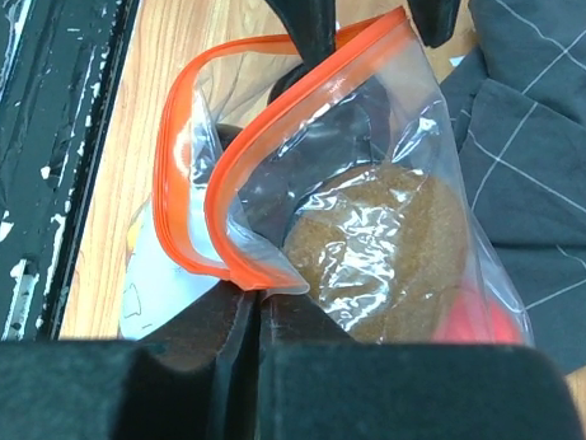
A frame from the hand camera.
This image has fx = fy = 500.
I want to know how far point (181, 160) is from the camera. 14.8 centimetres
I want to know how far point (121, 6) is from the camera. 33.9 centimetres
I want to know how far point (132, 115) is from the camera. 31.9 centimetres
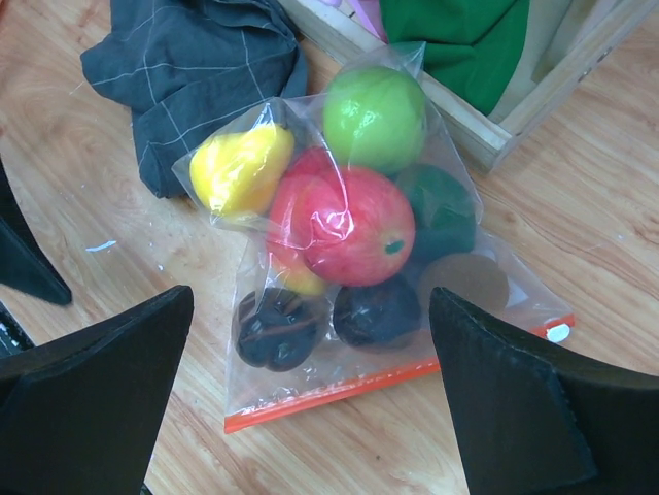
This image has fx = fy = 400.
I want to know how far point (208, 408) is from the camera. 33.9 centimetres
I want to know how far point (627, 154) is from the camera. 32.8 centimetres
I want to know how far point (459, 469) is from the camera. 29.6 centimetres
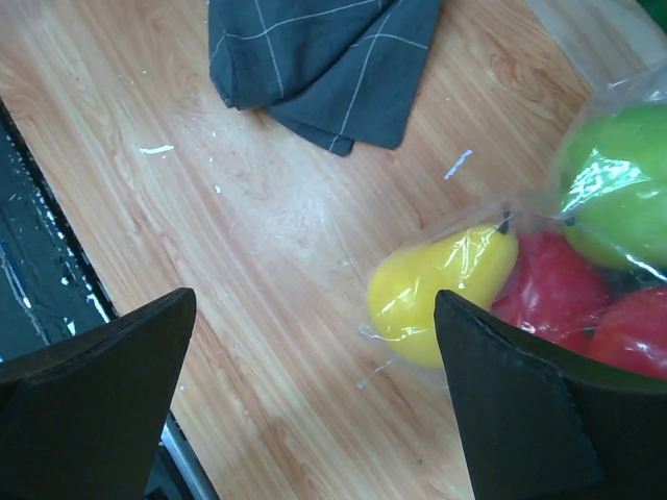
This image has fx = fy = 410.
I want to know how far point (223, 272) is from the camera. 32.4 centimetres
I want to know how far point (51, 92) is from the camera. 38.3 centimetres
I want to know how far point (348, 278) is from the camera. 29.8 centimetres
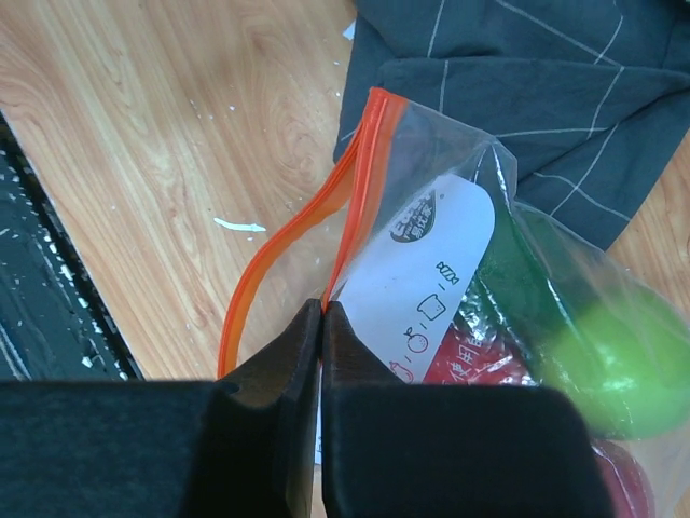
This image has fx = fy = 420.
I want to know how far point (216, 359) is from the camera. 28.3 centimetres
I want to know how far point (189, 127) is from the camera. 26.3 centimetres
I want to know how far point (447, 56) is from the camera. 20.9 centimetres
